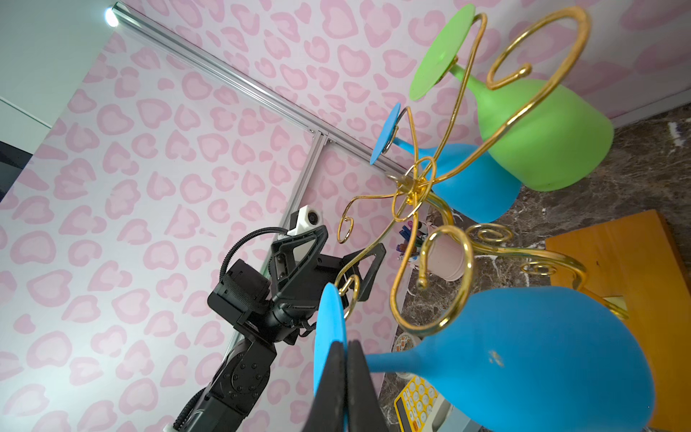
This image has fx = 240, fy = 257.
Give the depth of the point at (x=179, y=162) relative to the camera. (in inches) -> 24.1 in.
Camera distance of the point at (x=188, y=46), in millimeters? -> It's 616 mm away.
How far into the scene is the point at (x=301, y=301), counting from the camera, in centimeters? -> 27.3 cm from the camera.
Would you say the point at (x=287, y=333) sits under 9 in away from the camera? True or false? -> false
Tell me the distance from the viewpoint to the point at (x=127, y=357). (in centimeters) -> Estimated at 54.0 cm.
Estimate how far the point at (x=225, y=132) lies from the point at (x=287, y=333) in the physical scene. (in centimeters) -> About 53.5 cm, straight-line.
